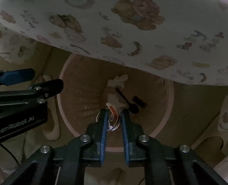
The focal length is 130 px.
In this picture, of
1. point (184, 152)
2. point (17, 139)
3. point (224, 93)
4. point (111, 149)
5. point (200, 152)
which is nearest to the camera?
point (184, 152)

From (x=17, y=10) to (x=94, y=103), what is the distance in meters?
0.353

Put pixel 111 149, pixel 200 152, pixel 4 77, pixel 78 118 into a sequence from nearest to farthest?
pixel 4 77 → pixel 111 149 → pixel 78 118 → pixel 200 152

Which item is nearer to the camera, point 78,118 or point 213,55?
point 213,55

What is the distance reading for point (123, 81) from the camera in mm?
458

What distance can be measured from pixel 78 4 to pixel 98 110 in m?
0.374

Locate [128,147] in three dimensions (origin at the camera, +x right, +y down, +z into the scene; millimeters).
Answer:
(9, 35, 78)

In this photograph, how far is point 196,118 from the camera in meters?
0.408

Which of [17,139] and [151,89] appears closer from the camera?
[151,89]

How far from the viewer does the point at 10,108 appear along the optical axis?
0.070 metres

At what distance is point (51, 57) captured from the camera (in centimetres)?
53.7

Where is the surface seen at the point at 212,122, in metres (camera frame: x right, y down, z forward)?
(0.363, 0.124, 0.379)

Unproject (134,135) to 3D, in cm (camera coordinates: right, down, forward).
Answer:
(1.4, 3.0, 8.9)

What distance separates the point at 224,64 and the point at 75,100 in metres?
0.313

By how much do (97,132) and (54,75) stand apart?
50.8 centimetres

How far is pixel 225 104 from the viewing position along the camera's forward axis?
21.2 cm

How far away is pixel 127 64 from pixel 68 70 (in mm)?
166

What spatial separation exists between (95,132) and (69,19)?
0.095 metres

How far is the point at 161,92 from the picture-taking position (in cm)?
28.3

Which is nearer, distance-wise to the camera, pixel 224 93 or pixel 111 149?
pixel 111 149

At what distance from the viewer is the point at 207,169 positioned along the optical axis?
4.8 cm

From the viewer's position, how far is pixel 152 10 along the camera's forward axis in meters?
0.062

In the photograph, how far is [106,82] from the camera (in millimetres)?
465
